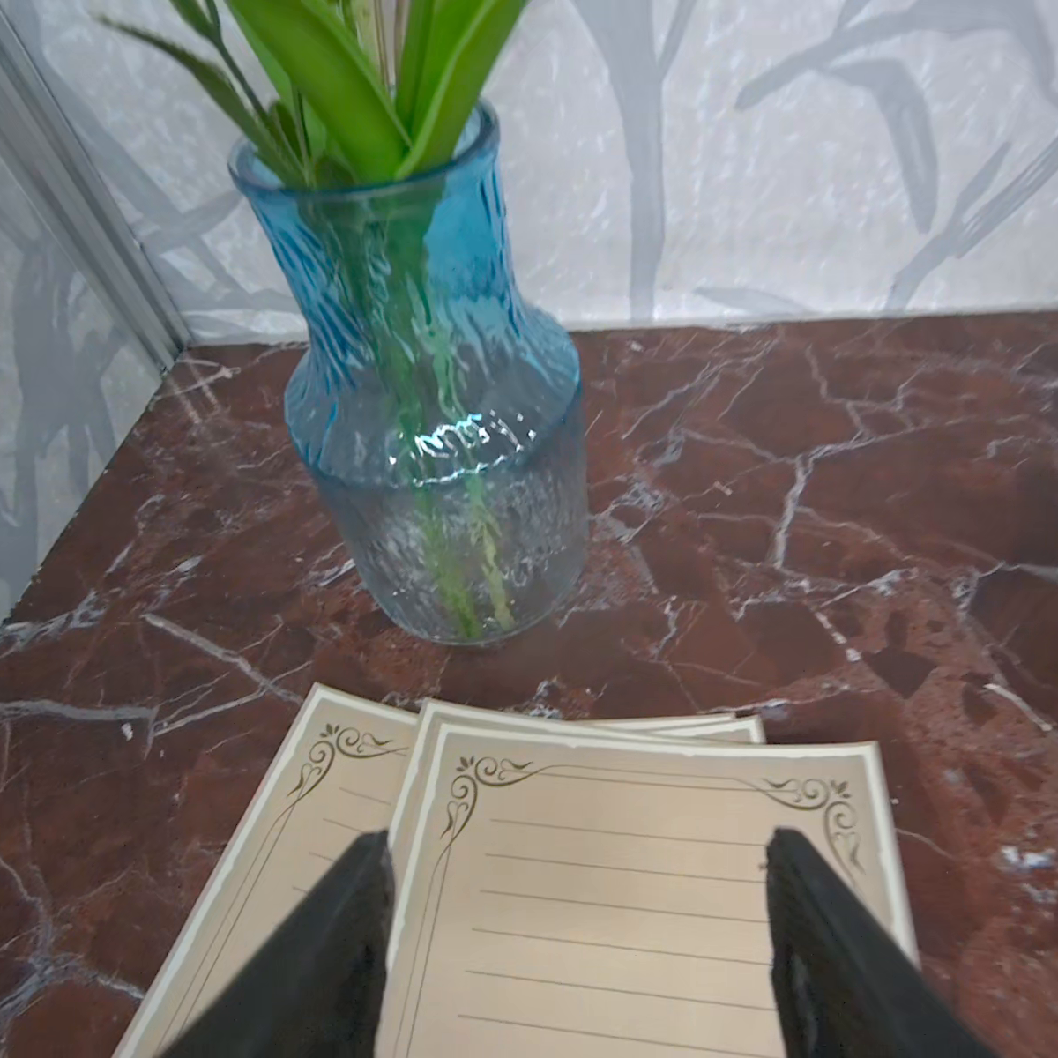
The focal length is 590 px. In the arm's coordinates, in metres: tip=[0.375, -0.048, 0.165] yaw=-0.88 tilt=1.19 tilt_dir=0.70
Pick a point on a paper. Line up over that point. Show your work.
Paper: pixel (579, 938)
Where the gripper would land: (597, 983)
Gap right in the image ≈ -0.007 m
Gap up in the image ≈ 0.012 m
Image right, in the arm's axes = (cos(yaw), sin(yaw)) = (cos(-0.88), sin(-0.88)) = (0.637, -0.771)
Image up, in the arm's axes = (-sin(yaw), cos(yaw)) = (0.771, 0.637)
Move = gap right × image right + gap up × image up = -0.007 × (0.637, -0.771) + 0.012 × (0.771, 0.637) = (0.005, 0.013) m
Goal = tip + move = (0.375, -0.048) + (0.005, 0.013) = (0.380, -0.035) m
Distance to move = √(0.005² + 0.013²) = 0.014 m
Lined up already (within 0.02 m)? 0.014 < 0.02, so yes
